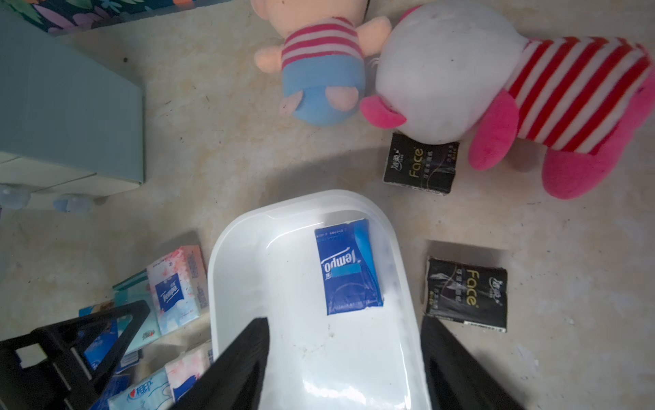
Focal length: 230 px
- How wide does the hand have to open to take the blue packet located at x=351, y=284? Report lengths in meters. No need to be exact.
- I'd put it at 0.05 m.
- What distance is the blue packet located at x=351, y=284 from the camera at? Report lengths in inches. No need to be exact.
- I'd say 8 in.
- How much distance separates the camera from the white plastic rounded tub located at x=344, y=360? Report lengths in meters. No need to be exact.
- Roughly 0.22 m.
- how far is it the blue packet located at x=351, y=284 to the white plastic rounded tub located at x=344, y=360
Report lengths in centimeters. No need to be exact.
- Somewhere around 8 cm.
